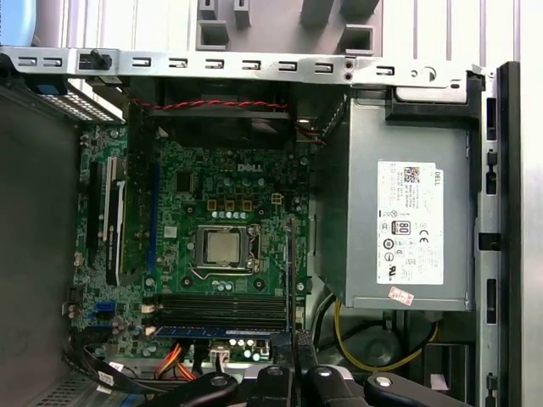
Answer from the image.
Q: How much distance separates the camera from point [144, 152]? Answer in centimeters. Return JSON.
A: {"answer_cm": 31.9}
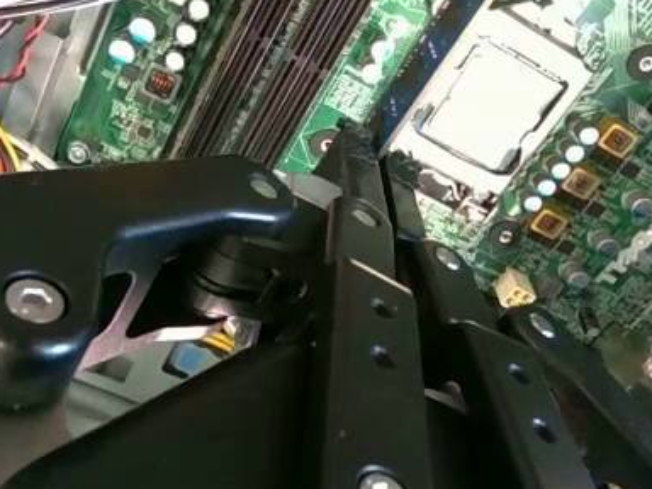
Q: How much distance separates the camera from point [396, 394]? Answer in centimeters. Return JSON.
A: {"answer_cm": 7.8}
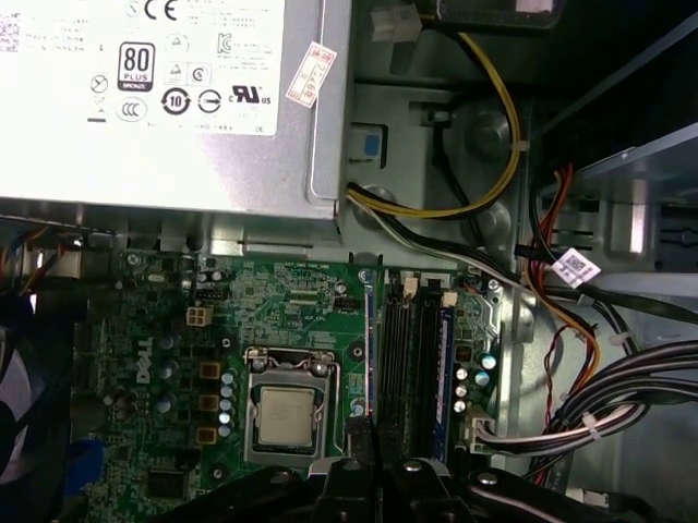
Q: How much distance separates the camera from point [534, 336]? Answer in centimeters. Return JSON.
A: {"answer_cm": 25.4}
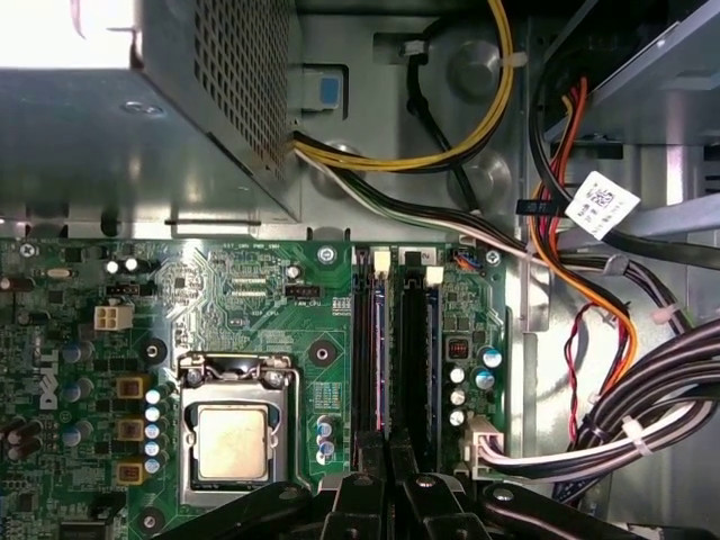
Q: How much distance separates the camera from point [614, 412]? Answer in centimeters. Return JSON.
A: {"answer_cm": 13.7}
